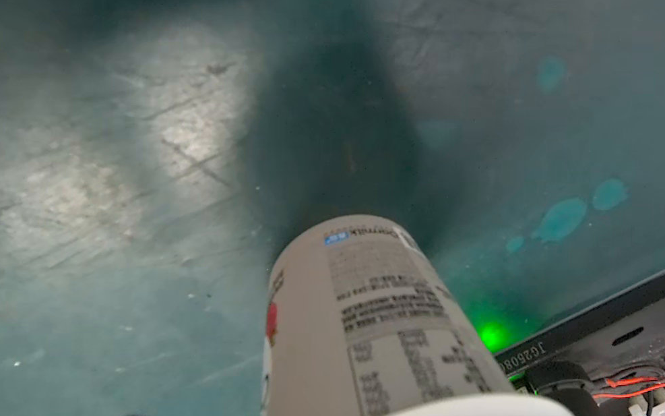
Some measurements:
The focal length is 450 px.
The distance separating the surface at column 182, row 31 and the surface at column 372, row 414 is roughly 73mm.
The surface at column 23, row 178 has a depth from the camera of 99mm.
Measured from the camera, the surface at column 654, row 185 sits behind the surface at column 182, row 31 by 61mm.
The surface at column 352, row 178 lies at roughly 118mm from the camera.
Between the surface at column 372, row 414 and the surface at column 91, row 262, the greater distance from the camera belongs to the surface at column 91, row 262.
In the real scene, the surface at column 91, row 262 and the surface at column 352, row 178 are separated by 66mm, point to point.
